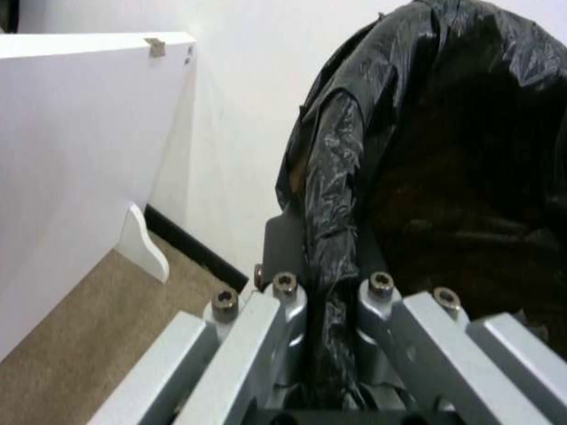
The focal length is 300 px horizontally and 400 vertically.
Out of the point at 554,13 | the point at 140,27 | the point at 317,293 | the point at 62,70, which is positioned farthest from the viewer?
the point at 140,27

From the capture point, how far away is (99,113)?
44.8 centimetres

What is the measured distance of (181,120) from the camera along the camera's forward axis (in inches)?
28.18

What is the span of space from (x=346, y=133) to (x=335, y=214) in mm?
27

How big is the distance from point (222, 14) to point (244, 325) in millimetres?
609

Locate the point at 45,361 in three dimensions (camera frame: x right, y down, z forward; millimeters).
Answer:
(-411, 193, 516)

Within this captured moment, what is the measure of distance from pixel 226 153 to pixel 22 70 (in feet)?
1.476

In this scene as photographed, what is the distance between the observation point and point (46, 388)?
495 mm

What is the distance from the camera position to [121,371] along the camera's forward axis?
1.880ft

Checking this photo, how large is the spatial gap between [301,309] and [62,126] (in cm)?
43.0

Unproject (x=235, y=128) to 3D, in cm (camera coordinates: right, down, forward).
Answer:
(-11.0, -14.7, 69.5)

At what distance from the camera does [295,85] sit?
62.9cm

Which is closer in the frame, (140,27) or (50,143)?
(50,143)

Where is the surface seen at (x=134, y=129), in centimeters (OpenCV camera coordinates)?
(-28.4, -11.9, 57.1)

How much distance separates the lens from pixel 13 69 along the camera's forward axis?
0.293 m

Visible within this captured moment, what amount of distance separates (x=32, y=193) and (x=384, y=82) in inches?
18.18

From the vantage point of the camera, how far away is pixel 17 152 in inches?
13.52

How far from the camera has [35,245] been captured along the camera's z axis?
1.477ft

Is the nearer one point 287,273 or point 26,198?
point 287,273

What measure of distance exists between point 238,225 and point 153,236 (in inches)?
9.33

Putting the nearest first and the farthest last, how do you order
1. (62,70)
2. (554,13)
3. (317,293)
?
(317,293), (62,70), (554,13)

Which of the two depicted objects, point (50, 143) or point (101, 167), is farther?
point (101, 167)

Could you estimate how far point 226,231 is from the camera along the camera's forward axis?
2.698 ft
